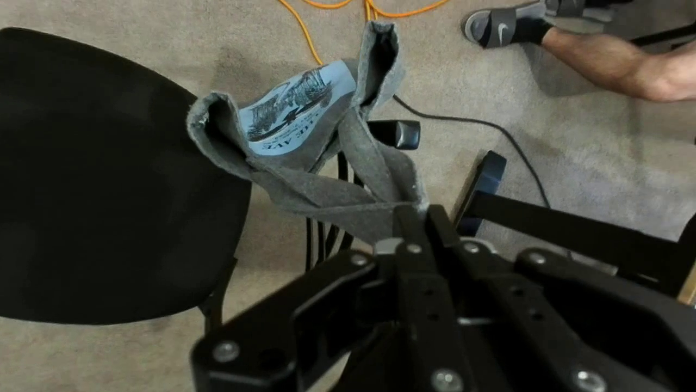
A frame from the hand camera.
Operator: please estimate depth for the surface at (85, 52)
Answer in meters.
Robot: 0.636 m.
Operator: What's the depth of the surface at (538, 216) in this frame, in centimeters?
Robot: 101.0 cm.
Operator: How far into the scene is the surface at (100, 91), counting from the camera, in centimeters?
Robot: 63.1 cm.
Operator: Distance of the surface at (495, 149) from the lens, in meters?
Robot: 1.388 m.
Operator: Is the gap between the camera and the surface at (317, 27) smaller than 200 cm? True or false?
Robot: True.
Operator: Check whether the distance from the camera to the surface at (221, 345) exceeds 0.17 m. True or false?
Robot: False.
